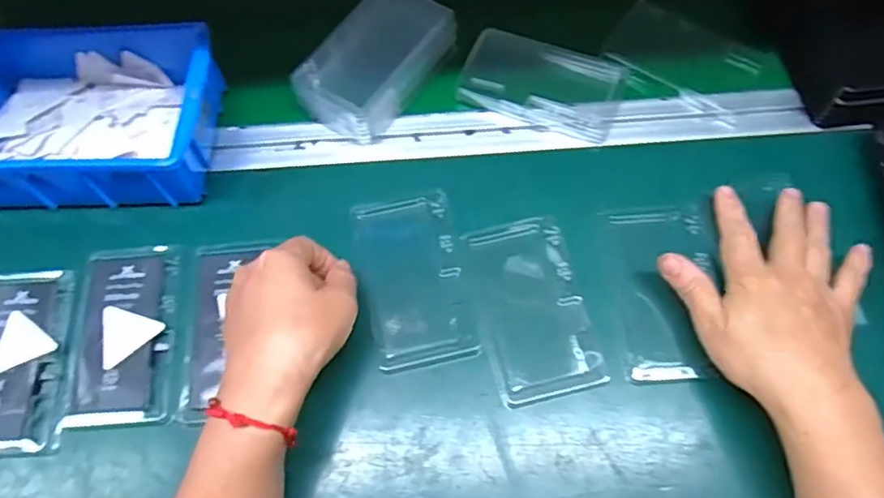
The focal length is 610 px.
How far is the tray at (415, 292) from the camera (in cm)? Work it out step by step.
Edge pixels: (395, 201), (430, 364)
True size ~ 12.0 cm
Apparent size = sqrt((430 - 395)**2 + (364 - 201)**2) = 167 px
Distance from the camera = focal length * true size / apparent size = 610 * 12.0 / 167 = 43.8 cm
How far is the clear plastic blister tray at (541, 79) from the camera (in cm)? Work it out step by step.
Edge pixels: (467, 60), (617, 108)
True size ~ 13.2 cm
Apparent size = sqrt((617 - 467)**2 + (108 - 60)**2) = 157 px
Distance from the camera = focal length * true size / apparent size = 610 * 13.2 / 157 = 51.3 cm
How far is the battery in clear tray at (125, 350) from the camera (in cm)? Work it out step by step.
Edge pixels: (128, 248), (111, 425)
True size ~ 12.6 cm
Apparent size = sqrt((128 - 111)**2 + (425 - 248)**2) = 178 px
Distance from the camera = focal length * true size / apparent size = 610 * 12.6 / 178 = 43.2 cm
